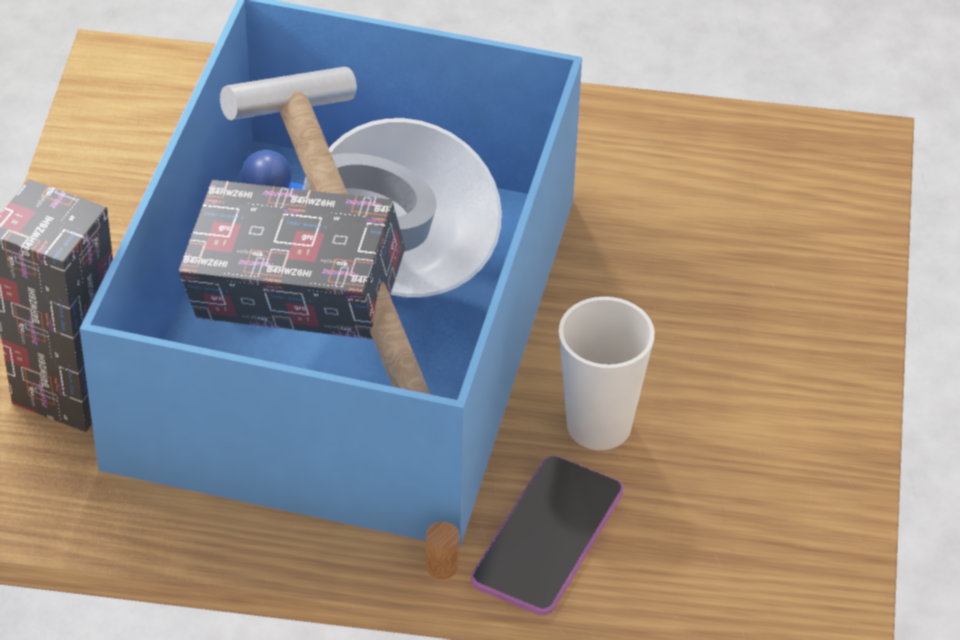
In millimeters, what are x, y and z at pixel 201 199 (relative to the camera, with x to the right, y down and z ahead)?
(-236, -102, 2312)

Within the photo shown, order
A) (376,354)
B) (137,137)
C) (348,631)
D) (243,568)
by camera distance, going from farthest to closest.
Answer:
1. (348,631)
2. (137,137)
3. (376,354)
4. (243,568)

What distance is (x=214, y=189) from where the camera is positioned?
2145 millimetres

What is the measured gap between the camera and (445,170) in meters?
2.297

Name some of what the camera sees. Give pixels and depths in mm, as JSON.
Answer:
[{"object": "box", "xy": [291, 258], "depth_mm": 2093}, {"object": "cup", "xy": [603, 368], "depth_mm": 2123}]

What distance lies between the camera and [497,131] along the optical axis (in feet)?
7.742

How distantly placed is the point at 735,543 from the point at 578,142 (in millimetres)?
467

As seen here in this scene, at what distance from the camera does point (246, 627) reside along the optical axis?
324.8 cm

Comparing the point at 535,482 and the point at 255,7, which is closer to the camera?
the point at 535,482

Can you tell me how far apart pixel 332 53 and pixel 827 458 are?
0.548 meters

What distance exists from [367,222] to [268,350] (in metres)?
0.219

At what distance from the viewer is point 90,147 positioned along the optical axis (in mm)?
2439

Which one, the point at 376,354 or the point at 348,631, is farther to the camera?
the point at 348,631

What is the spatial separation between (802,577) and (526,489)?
229mm

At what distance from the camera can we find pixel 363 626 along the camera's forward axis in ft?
6.959

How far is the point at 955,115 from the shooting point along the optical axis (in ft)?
12.706

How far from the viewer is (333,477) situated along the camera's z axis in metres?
2.118

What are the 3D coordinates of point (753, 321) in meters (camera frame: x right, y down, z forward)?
(0.232, 0.001, 2.313)
